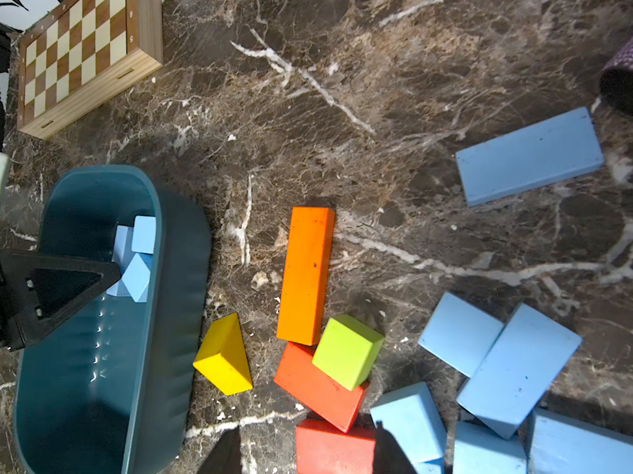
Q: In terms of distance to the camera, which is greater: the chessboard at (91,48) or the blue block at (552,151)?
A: The chessboard.
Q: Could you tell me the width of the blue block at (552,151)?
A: About 0.031 m.
